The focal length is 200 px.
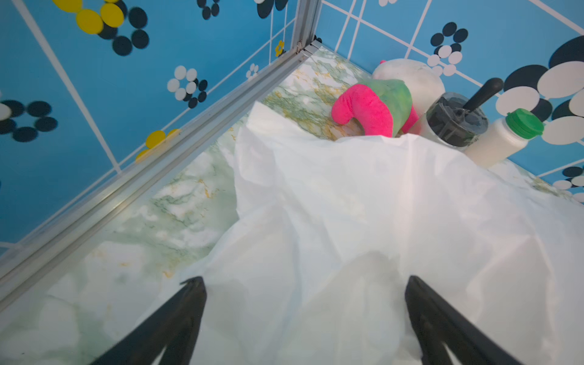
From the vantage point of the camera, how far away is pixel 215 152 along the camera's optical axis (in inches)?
10.64

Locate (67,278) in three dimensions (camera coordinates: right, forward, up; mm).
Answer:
(-200, 174, -85)

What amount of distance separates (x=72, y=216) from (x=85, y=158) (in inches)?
2.32

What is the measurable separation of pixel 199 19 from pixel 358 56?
0.34 m

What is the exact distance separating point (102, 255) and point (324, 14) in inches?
20.86

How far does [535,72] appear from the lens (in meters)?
0.34

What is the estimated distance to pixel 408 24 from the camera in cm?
38.6

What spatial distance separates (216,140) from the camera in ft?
0.93

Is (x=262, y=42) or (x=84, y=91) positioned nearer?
(x=84, y=91)

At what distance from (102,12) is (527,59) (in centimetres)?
57.1

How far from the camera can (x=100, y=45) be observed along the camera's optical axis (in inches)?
7.25

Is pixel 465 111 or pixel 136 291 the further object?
pixel 465 111

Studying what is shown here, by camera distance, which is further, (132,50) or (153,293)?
(132,50)

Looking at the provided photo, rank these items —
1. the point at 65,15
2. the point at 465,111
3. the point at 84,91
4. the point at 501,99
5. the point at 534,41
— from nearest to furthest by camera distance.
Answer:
the point at 65,15 → the point at 84,91 → the point at 465,111 → the point at 534,41 → the point at 501,99

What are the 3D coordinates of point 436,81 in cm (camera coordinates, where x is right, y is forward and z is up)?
(21.0, 31.8, 13.1)

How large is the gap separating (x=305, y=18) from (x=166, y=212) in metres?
0.44

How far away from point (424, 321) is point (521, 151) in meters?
0.54

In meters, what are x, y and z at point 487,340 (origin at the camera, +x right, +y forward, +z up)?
(0.053, 0.059, -0.046)

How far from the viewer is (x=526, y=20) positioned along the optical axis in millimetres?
309

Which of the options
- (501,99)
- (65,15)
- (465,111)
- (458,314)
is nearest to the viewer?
(458,314)

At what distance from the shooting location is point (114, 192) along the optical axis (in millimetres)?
240

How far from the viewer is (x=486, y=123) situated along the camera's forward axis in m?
0.24

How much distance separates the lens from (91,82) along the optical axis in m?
0.19
